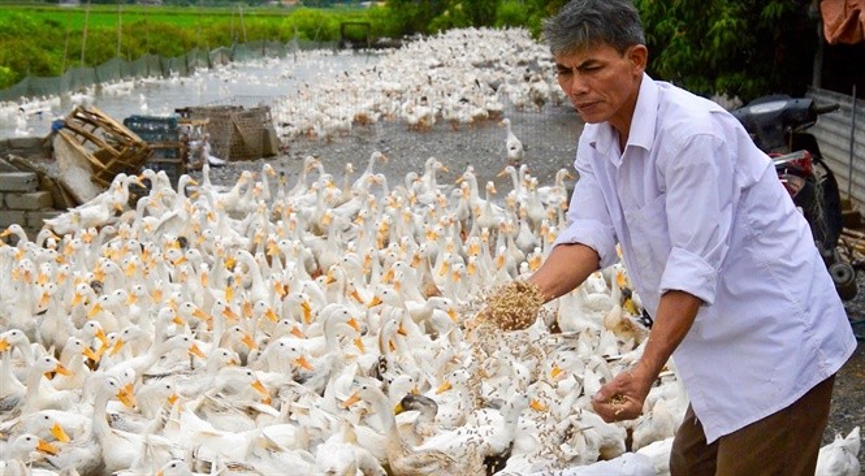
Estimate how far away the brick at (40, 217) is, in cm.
972.7
